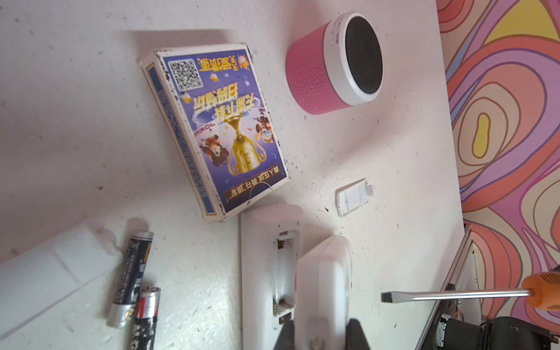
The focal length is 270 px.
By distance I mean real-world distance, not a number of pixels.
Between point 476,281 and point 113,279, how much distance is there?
2.581 feet

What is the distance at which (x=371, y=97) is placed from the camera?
0.203m

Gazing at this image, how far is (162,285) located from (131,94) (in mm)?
97

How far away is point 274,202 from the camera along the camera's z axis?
0.207 m

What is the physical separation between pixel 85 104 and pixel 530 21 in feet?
2.171

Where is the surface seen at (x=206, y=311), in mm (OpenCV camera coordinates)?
(-44, 79, 169)

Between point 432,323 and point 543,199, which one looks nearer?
point 432,323

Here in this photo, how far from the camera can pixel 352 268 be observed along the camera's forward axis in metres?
0.271

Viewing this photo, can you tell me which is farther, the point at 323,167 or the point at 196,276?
the point at 323,167

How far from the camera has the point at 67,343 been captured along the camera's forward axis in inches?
5.11

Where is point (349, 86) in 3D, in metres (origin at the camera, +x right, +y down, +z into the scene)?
(0.051, -0.059, 0.189)

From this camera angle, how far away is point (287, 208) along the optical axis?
0.635ft

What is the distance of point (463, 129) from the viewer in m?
0.564

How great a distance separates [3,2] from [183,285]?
0.140 m

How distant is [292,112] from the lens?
22.6 centimetres

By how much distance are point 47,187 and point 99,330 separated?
0.216ft

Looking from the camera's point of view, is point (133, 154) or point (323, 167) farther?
point (323, 167)

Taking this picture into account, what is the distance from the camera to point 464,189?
59.9 centimetres

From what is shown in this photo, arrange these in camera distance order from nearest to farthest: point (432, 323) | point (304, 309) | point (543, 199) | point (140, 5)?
point (304, 309), point (140, 5), point (432, 323), point (543, 199)

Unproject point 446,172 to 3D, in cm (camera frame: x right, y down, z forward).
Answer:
(33.4, -0.5, 48.9)

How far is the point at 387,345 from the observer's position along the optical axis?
31.2 cm

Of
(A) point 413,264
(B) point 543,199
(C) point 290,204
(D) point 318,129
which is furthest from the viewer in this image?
(B) point 543,199

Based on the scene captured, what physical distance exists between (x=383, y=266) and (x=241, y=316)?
202 mm
